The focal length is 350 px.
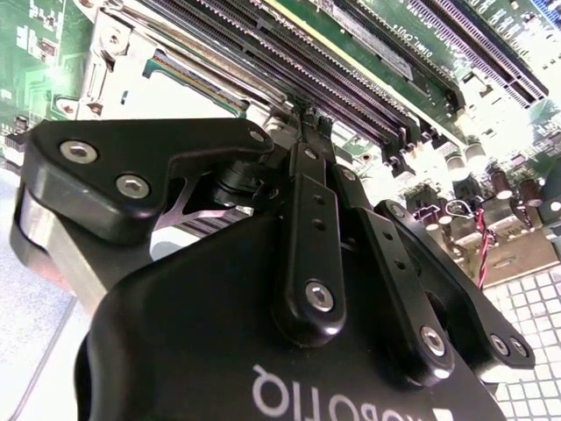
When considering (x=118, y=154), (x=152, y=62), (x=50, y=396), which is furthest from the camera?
(x=50, y=396)

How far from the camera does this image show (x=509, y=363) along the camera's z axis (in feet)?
0.293

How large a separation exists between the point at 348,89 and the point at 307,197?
5.8cm

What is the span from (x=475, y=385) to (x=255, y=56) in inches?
4.79

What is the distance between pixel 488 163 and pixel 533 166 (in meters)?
0.020

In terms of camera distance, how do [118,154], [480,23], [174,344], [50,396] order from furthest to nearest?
[50,396]
[480,23]
[118,154]
[174,344]

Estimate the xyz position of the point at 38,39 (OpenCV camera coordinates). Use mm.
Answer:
(-93, -66, 133)

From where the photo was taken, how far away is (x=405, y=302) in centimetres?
8.2

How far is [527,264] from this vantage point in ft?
0.531

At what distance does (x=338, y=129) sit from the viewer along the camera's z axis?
0.153 m

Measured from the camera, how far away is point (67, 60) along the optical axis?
0.457 ft

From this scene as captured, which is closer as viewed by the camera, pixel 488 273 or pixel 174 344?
pixel 174 344

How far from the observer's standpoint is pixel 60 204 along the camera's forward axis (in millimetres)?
73

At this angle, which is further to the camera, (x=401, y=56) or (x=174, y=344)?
(x=401, y=56)

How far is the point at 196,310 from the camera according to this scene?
2.53 inches

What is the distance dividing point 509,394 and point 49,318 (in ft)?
0.707

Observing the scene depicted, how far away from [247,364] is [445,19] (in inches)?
4.36

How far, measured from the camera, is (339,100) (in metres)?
0.137

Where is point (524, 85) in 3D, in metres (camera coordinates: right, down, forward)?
(0.083, -0.042, 0.116)

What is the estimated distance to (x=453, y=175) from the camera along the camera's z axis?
15.6 centimetres

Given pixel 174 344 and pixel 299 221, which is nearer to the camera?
pixel 174 344

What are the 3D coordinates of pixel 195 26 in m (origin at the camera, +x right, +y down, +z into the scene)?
(-0.029, -0.064, 0.120)

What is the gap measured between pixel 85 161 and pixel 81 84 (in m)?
0.095
